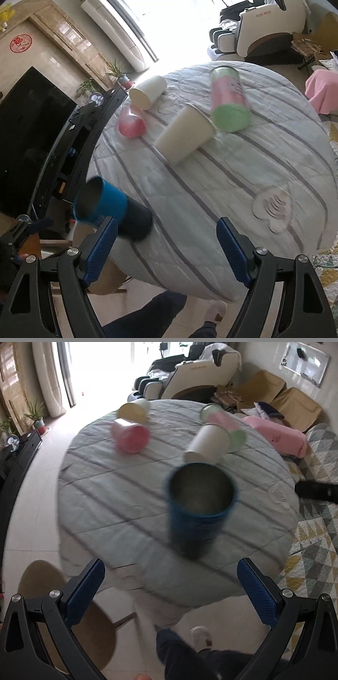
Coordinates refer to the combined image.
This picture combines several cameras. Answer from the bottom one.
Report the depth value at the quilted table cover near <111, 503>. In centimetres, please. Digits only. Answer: 24.0
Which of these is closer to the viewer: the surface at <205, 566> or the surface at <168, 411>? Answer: surface at <205, 566>
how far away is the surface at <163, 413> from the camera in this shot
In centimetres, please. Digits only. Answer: 39.0
